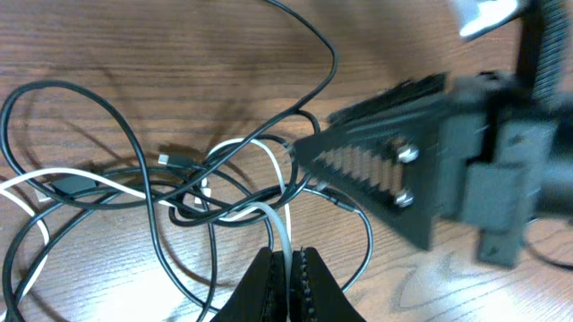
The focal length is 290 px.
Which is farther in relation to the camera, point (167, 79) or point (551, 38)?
point (167, 79)

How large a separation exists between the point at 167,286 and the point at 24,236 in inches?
4.38

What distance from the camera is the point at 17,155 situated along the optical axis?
21.3cm

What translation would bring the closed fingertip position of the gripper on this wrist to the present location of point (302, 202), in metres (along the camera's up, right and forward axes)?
(-0.010, 0.015, 0.215)

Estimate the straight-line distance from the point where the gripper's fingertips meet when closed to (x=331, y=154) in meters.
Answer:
0.07

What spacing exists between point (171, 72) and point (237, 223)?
0.495 feet

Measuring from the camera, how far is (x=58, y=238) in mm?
219

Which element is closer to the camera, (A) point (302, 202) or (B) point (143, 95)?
(B) point (143, 95)

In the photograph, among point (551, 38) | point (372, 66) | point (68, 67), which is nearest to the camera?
point (551, 38)

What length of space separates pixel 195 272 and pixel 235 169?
0.329 ft

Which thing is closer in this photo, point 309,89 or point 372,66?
point 309,89

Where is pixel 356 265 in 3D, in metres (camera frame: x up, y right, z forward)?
(-0.120, 0.079, 0.336)

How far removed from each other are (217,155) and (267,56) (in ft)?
0.39

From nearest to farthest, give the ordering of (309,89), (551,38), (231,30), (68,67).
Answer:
(551,38), (68,67), (231,30), (309,89)

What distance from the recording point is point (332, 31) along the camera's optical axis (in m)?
0.34

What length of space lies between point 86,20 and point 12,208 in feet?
0.52

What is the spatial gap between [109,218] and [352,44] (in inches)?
12.43

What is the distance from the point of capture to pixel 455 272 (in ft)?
1.33

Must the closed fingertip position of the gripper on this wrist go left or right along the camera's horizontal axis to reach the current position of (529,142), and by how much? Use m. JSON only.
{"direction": "right", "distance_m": 0.093}

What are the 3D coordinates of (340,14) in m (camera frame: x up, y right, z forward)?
(0.177, 0.062, 0.348)

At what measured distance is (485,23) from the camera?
114 mm

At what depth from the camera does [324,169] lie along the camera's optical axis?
0.493ft

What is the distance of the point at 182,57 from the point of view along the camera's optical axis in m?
0.27

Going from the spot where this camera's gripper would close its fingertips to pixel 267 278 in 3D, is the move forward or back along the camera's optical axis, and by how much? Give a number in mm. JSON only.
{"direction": "back", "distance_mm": 23}

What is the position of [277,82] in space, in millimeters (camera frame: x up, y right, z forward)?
(83, -11, 308)

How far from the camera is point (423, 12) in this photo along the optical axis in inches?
16.19

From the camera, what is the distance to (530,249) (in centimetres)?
48.7
